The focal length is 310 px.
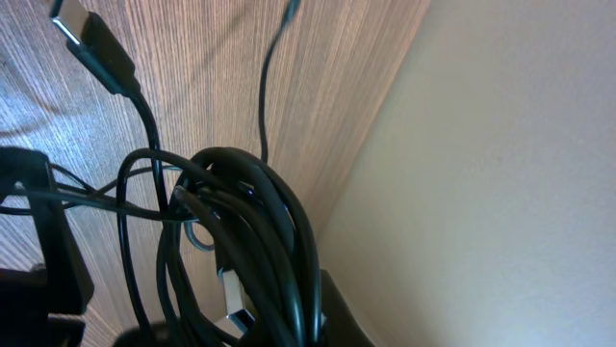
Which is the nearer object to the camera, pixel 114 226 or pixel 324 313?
pixel 324 313

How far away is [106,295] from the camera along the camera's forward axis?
403 millimetres

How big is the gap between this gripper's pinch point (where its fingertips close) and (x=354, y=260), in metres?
0.75

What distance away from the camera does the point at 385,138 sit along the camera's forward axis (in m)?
0.58

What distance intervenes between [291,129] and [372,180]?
0.29m

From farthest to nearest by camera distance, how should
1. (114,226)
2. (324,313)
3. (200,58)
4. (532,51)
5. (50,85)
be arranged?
(532,51) > (114,226) > (200,58) > (50,85) > (324,313)

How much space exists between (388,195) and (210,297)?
43.2 cm

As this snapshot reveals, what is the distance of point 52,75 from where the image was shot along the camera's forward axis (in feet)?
0.64

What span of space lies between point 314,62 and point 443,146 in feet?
0.87

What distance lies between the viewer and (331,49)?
356 millimetres

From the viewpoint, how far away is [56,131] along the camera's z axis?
8.67 inches

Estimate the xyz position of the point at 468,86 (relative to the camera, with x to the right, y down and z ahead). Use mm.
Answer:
(222, -123, 432)

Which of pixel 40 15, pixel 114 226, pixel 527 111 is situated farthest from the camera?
pixel 527 111

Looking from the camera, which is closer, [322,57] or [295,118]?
[322,57]

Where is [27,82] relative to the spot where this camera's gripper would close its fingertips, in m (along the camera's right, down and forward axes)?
(-0.171, -0.090, 0.094)

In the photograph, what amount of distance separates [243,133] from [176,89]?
10.8 centimetres

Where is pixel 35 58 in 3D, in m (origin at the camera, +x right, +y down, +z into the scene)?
(-0.162, -0.069, 0.183)

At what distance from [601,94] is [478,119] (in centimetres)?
13.0

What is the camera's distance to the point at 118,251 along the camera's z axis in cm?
35.9

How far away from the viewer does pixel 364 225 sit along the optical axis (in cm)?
72.8

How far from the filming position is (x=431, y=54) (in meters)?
0.45

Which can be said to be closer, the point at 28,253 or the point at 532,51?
the point at 28,253

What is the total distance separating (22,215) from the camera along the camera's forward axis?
248 mm

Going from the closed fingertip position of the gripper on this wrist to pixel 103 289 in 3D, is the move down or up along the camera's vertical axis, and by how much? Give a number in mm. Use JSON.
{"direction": "down", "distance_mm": 112}

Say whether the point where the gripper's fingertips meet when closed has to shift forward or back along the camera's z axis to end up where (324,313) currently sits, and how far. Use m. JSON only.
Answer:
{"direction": "back", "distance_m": 0.030}

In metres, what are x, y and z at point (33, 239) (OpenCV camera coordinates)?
(-0.241, 0.057, 0.270)

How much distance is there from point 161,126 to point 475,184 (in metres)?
0.44
